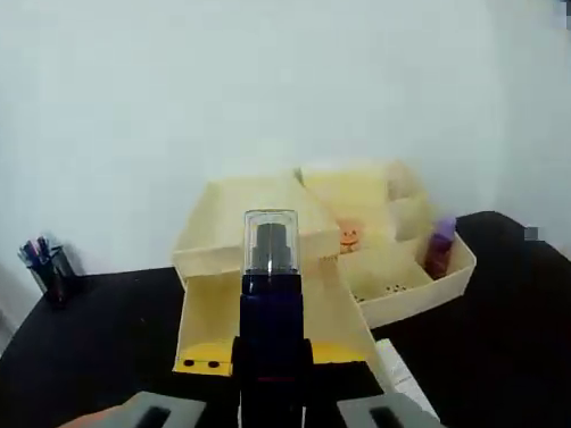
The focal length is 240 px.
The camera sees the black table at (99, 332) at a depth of 248 millimeters.
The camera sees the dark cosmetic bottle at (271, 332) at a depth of 92 millimeters.
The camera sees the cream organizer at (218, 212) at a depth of 251 millimeters.
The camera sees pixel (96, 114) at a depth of 275 millimeters.
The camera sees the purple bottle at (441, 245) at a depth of 259 millimeters.
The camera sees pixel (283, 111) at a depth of 336 millimeters.
